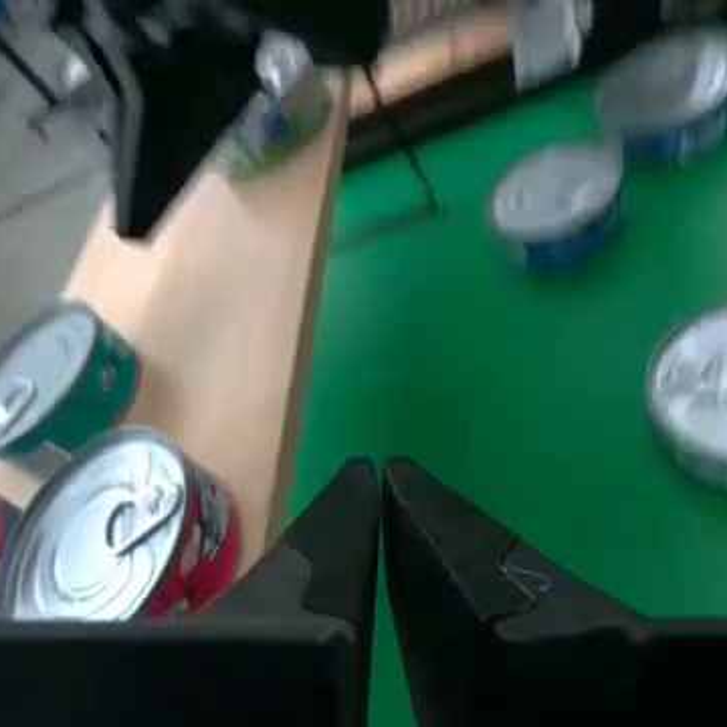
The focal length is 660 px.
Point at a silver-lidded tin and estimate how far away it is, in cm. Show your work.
Location: (558, 192)
Endpoints: (489, 208), (620, 208)
Size in pixels = 620 - 489 = 131 px
True size ≈ 8.0 cm
Depth = focal length · true size / size in pixels = 660 · 8.0 / 131 = 40.3 cm
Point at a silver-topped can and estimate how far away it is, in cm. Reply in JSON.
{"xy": [669, 89], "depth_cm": 41.5}
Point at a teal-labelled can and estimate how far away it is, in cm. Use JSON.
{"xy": [55, 390], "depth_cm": 29.0}
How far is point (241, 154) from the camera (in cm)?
36.8
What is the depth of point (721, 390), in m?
0.291
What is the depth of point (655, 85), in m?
0.422
